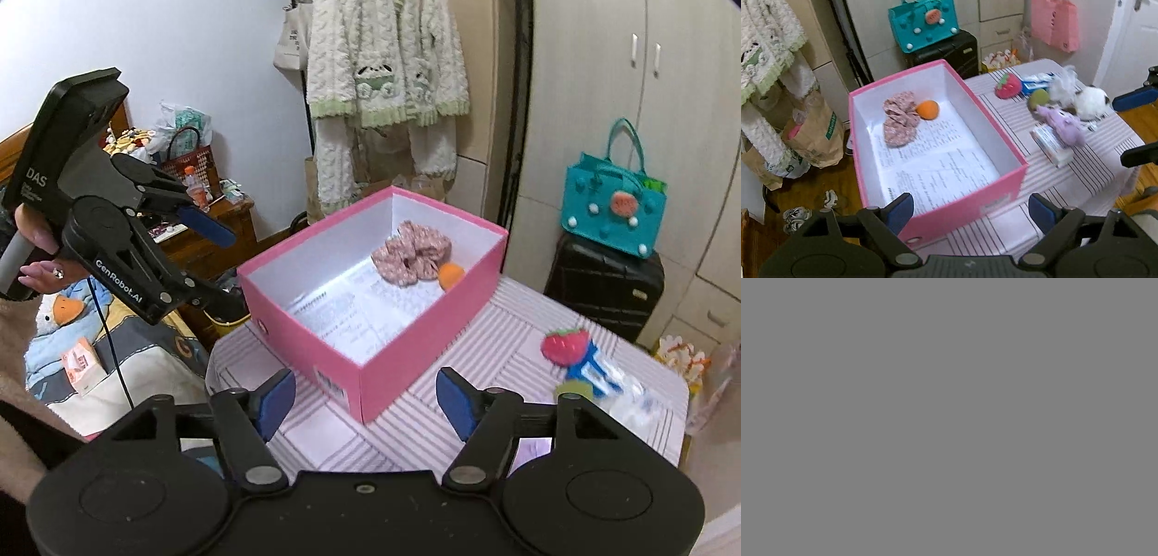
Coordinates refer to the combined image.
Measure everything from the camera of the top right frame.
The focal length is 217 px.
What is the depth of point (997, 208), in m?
0.324
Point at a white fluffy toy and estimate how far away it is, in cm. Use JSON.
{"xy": [1088, 101], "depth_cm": 40.3}
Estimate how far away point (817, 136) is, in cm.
86.8
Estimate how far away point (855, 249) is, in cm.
5.8
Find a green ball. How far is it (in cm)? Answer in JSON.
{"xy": [1039, 99], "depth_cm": 45.4}
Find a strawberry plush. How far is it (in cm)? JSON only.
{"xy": [1007, 86], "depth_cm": 47.4}
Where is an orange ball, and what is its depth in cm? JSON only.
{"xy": [927, 109], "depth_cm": 44.2}
